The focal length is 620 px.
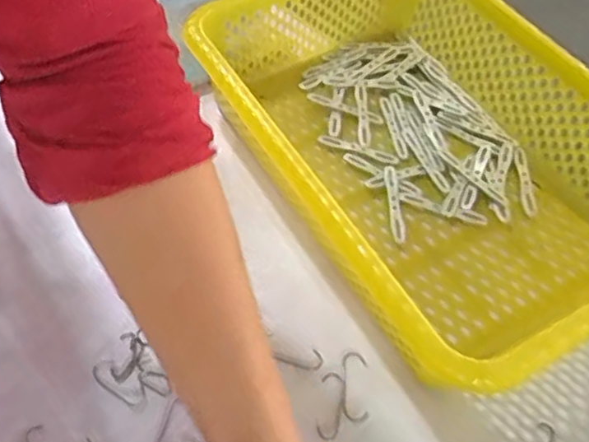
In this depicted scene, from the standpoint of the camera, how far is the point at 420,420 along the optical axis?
0.427m

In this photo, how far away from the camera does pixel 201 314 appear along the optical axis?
262mm

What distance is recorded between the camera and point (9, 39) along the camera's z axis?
24.1cm

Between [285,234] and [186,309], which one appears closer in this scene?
[186,309]

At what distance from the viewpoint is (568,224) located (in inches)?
21.23

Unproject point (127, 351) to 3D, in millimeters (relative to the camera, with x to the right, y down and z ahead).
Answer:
(-117, 89, 424)

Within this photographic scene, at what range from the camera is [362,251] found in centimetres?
39.0

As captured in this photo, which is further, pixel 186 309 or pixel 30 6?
pixel 186 309

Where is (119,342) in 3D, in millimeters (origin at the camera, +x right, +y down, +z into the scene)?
(-122, 84, 426)

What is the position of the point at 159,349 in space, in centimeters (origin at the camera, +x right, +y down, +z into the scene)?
(-6.3, 5.8, 28.4)

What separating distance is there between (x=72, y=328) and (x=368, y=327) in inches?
8.19

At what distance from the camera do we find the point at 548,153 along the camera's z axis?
551mm

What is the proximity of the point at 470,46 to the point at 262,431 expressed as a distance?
0.430 meters

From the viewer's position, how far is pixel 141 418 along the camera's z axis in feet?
1.315

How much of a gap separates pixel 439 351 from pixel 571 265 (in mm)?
203

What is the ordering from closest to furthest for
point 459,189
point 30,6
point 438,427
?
point 30,6, point 438,427, point 459,189

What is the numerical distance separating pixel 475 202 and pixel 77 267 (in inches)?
12.46

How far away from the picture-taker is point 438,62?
1.982 feet

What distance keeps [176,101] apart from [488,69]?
0.377 m

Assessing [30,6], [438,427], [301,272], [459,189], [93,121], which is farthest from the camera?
[459,189]

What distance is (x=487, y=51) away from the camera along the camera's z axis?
561 mm

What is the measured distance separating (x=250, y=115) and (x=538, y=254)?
0.821 ft

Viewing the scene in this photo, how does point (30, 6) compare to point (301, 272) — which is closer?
point (30, 6)
